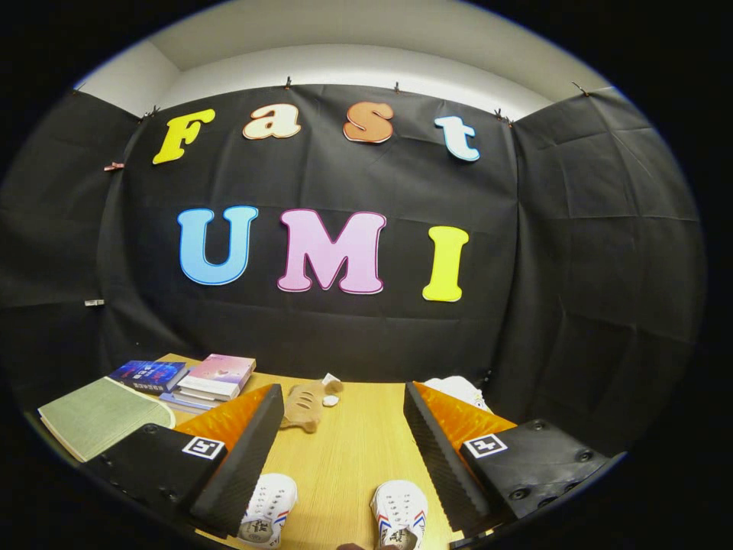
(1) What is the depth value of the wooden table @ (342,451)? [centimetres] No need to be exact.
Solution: It's roughly 41 centimetres from the lens.
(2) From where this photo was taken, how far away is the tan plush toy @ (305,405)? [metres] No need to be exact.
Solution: I'd estimate 0.51 metres.
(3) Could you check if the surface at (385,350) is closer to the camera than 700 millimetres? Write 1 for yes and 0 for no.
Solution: 0
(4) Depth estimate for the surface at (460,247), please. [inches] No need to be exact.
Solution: Approximately 35 inches.
